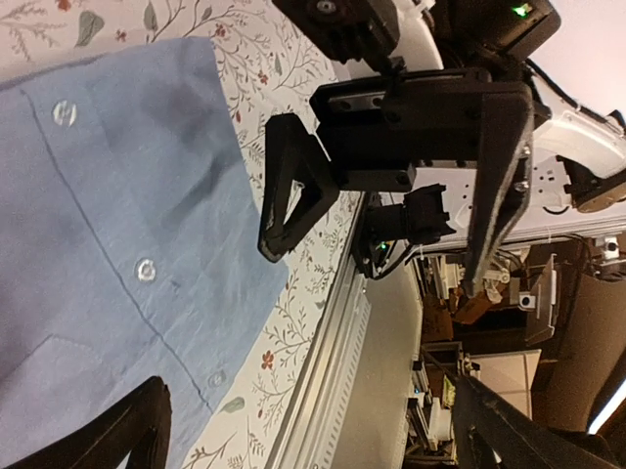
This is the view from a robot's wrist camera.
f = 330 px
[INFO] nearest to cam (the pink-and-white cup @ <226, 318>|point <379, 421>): not in frame
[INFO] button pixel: <146, 269>
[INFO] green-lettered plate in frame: no
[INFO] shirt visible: yes
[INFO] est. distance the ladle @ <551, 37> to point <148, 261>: no ladle visible
